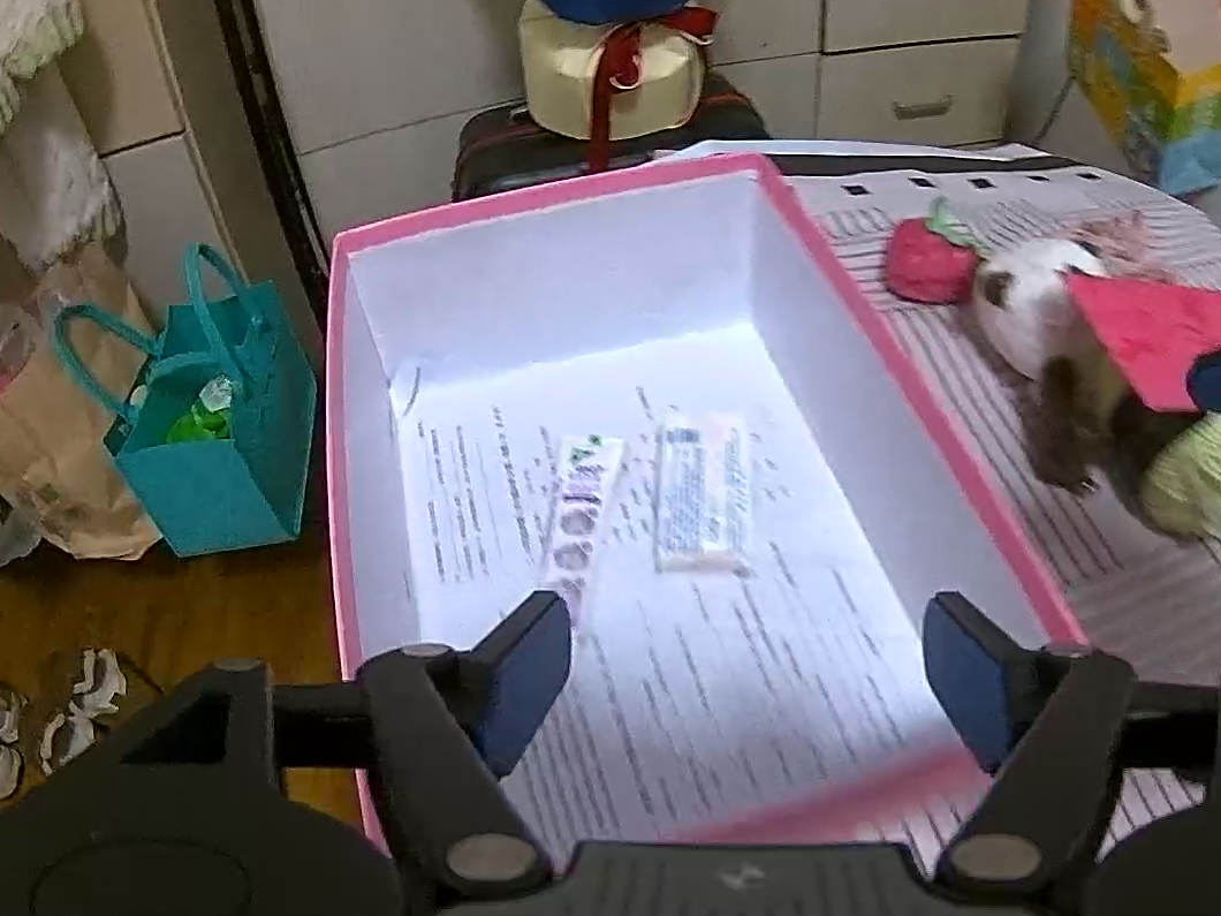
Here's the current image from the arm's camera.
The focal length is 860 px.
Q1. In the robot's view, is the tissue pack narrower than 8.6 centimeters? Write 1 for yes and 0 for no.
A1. 1

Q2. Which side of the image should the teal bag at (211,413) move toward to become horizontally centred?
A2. Right.

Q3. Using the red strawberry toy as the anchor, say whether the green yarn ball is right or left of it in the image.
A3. Right.

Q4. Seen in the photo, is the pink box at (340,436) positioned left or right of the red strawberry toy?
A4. Left.

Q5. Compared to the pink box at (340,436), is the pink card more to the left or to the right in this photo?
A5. Right.

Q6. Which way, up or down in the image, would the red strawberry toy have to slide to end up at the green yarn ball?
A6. Down.

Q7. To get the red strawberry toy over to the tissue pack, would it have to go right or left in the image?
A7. Left.

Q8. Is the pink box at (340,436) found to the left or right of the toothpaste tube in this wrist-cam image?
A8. Left.

